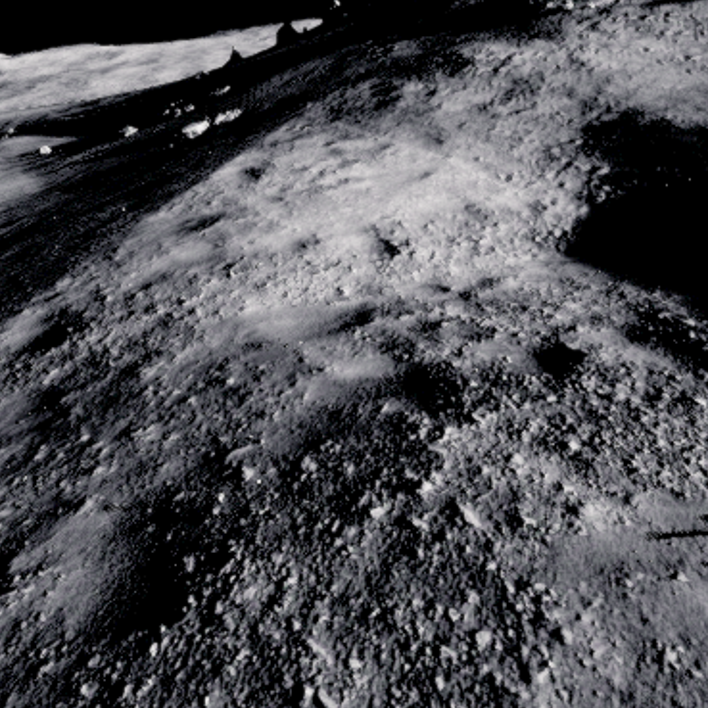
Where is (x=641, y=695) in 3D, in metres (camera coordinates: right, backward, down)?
(0.93, -2.08, 1.11)

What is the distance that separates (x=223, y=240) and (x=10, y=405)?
152 inches

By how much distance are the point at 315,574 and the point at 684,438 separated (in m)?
2.21

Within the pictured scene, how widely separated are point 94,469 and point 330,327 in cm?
248

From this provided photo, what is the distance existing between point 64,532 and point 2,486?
884 millimetres

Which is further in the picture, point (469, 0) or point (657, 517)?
point (469, 0)

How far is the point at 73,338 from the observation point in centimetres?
603

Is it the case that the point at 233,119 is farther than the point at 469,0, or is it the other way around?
the point at 469,0

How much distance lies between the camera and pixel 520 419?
149 inches

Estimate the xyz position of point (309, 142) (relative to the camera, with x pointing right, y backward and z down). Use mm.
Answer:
(-991, -13114, -4560)

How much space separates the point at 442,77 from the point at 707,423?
1597 cm

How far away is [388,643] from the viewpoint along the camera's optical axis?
7.81 ft

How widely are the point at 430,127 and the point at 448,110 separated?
1.38 m

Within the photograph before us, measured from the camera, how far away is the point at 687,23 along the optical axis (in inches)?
740

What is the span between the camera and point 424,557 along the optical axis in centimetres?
276

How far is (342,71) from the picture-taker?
2175cm

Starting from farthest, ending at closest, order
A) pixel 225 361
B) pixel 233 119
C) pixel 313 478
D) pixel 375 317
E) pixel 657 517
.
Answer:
pixel 233 119
pixel 375 317
pixel 225 361
pixel 313 478
pixel 657 517

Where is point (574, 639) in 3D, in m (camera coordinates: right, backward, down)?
(0.79, -2.29, 1.03)

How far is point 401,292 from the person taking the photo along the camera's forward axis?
6747mm

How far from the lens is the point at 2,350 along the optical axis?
5979mm

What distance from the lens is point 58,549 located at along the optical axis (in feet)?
10.5

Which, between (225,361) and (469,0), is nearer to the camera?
(225,361)

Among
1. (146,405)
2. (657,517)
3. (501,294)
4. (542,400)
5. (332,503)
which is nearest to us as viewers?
(657,517)
